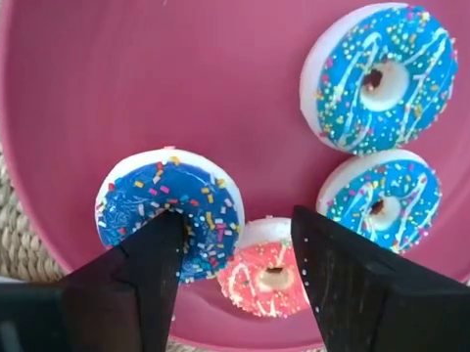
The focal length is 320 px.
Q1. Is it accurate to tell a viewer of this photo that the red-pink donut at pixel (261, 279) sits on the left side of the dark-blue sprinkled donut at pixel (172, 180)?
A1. No.

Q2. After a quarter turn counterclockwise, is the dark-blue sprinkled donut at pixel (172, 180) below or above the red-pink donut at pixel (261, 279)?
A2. Below.

